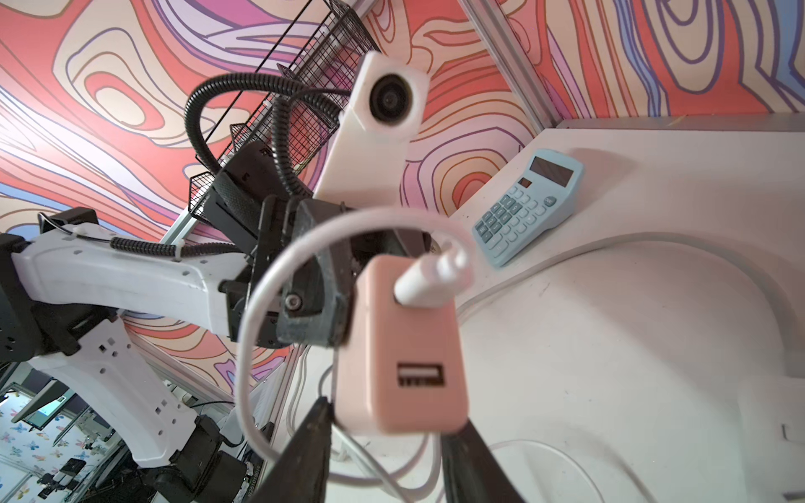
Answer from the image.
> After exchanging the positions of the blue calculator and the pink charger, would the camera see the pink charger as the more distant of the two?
yes
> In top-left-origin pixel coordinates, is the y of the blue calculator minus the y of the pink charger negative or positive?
negative
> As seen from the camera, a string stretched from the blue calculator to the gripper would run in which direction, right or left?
left
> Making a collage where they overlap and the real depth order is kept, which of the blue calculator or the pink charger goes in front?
the pink charger
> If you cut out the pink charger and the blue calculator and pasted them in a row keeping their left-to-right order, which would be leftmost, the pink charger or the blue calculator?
the pink charger
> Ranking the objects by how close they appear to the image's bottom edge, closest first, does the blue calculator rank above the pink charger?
no
